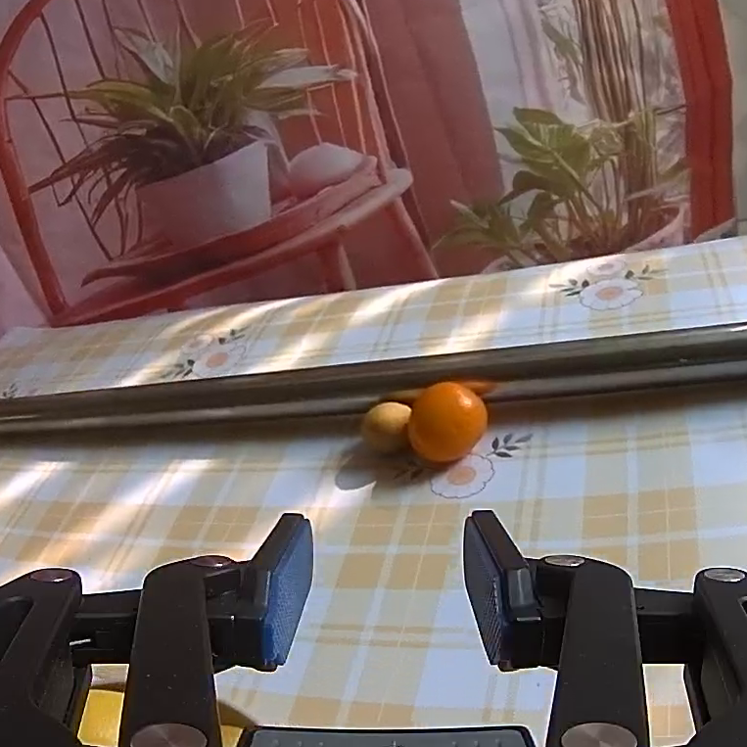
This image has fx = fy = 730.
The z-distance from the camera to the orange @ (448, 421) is 334 millimetres.
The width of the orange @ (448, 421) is 39 millimetres.
